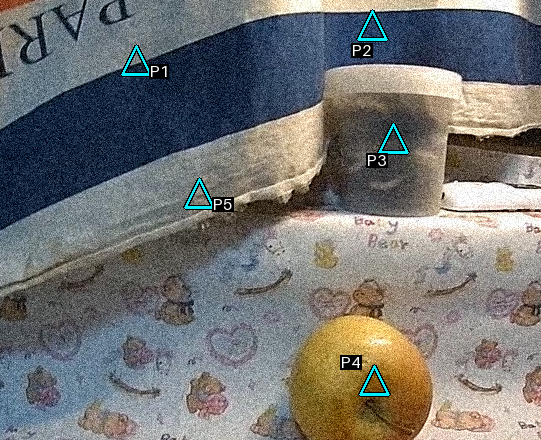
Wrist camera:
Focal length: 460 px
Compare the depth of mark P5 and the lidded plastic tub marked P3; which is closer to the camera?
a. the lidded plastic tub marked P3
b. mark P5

b. mark P5

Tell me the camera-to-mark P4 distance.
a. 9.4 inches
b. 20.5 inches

a. 9.4 inches

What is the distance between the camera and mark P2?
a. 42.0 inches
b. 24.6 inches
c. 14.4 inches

c. 14.4 inches

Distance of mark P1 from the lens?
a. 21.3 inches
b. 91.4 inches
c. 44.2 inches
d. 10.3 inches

d. 10.3 inches

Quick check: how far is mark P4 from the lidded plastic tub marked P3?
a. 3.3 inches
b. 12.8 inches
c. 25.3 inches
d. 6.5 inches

d. 6.5 inches

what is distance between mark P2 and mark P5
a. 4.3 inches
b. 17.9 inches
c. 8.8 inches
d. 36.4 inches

c. 8.8 inches

